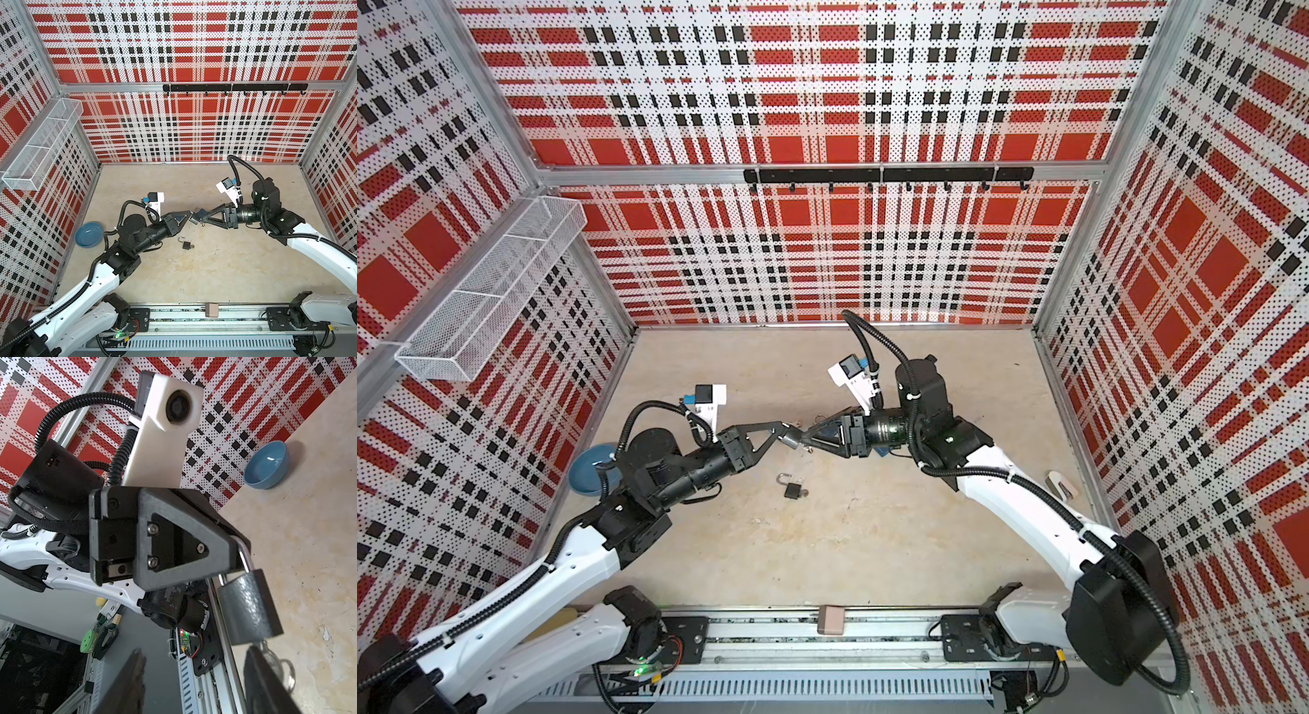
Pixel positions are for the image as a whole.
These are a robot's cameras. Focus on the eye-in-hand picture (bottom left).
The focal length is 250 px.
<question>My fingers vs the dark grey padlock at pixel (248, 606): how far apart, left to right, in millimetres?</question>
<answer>Maybe 27 mm to the right.</answer>
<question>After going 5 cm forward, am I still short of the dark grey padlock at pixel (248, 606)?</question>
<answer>No</answer>
